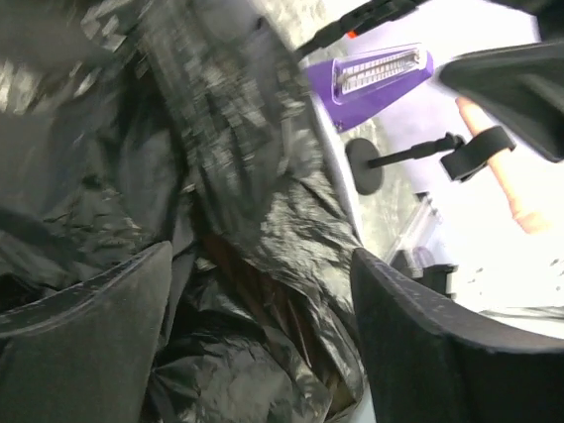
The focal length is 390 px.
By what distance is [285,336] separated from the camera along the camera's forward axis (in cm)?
21.2

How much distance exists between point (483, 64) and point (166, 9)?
0.14 m

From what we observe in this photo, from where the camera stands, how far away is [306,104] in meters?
0.22

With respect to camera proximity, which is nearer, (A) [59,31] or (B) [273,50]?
(A) [59,31]

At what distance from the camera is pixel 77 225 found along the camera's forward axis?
0.13m

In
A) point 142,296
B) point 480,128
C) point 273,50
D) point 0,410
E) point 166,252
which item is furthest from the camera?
point 480,128

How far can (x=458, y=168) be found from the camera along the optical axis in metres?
0.59

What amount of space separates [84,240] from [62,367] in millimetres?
62

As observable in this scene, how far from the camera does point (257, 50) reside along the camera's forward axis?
191 mm

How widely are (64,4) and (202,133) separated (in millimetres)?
69

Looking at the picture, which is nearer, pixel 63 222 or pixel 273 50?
pixel 63 222

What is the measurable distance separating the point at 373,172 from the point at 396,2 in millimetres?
340

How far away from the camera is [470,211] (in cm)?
87.8

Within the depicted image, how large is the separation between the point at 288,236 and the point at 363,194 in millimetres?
543

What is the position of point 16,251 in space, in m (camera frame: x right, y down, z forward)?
(-0.079, 0.012, 0.113)

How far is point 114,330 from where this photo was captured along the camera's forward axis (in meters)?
0.10

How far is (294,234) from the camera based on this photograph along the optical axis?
0.21 meters

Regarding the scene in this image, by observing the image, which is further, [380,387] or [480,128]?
[480,128]

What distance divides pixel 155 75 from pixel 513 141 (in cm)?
58.2

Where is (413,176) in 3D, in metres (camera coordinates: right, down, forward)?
(0.305, -0.080, 0.902)

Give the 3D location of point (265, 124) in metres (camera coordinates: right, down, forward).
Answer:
(-0.008, -0.043, 0.193)

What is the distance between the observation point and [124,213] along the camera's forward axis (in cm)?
13.9

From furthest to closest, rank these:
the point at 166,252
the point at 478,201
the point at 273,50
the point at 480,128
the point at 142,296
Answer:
1. the point at 478,201
2. the point at 480,128
3. the point at 273,50
4. the point at 166,252
5. the point at 142,296
